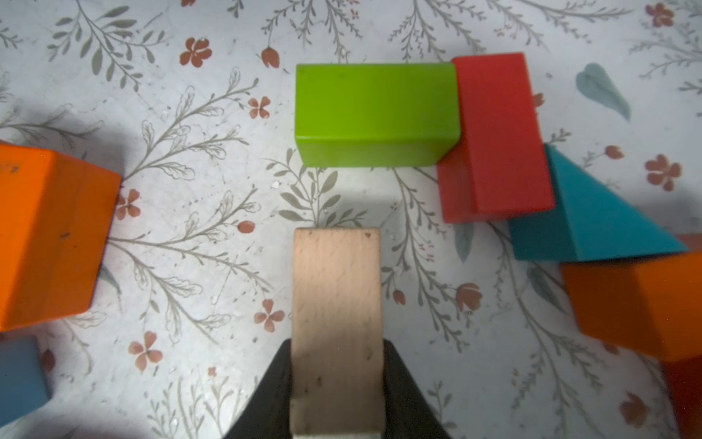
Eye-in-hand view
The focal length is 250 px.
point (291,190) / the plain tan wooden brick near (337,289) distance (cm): 5
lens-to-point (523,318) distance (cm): 11
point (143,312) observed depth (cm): 11
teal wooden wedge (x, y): (593,216)
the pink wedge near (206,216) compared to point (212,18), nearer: Not in view.
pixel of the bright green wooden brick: (375,110)
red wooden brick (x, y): (498,132)
